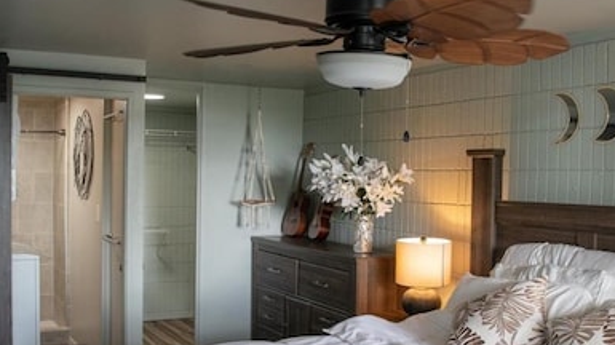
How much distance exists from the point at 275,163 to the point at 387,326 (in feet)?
9.29

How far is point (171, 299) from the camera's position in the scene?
7.32 metres

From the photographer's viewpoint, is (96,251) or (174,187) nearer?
(96,251)

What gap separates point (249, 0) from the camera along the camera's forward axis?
9.60 feet

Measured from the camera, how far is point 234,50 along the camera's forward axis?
7.45 ft

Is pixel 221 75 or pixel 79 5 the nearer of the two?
pixel 79 5

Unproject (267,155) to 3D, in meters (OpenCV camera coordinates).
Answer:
(-0.33, -0.14, 5.84)

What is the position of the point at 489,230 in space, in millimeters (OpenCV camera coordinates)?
(986, 317, 3831)

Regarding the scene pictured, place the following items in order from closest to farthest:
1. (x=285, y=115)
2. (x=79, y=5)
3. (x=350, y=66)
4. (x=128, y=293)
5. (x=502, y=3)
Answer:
(x=502, y=3)
(x=350, y=66)
(x=79, y=5)
(x=128, y=293)
(x=285, y=115)

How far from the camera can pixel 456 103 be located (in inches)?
171

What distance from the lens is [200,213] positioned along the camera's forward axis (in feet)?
18.4

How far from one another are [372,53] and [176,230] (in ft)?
18.1

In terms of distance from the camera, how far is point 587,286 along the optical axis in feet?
9.45

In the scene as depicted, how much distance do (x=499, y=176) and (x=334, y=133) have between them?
6.24ft

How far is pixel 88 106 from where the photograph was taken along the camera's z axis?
5.75 metres

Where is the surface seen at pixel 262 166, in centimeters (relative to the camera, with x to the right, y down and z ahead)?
(-37, -4, 581)

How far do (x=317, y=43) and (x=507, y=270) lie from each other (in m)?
1.67

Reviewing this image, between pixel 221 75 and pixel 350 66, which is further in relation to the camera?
pixel 221 75

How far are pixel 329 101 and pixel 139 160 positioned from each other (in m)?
1.69

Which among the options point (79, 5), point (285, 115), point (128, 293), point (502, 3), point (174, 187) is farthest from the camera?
point (174, 187)

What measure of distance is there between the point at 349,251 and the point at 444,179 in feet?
2.69

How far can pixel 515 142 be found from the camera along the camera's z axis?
392 cm

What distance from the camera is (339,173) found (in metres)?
4.41
